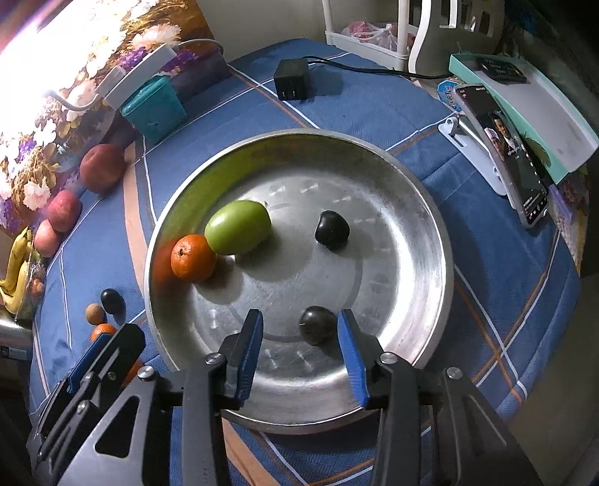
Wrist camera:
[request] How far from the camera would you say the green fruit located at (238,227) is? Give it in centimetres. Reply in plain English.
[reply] The estimated depth of the green fruit located at (238,227) from the camera is 15.7 centimetres.
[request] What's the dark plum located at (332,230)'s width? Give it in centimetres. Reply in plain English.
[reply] The dark plum located at (332,230) has a width of 2.5 centimetres.
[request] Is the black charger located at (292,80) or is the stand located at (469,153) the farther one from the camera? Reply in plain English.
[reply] Measured from the camera, the farther of the black charger located at (292,80) and the stand located at (469,153) is the black charger.
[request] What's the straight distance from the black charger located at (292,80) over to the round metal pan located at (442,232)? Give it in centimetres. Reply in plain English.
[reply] The distance of the black charger located at (292,80) from the round metal pan located at (442,232) is about 23.5 centimetres.
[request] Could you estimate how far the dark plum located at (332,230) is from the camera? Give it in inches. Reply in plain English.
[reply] Along the camera's viewing axis, the dark plum located at (332,230) is 6.3 inches out.
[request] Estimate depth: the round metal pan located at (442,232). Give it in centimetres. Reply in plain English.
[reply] The round metal pan located at (442,232) sits 13.3 centimetres from the camera.
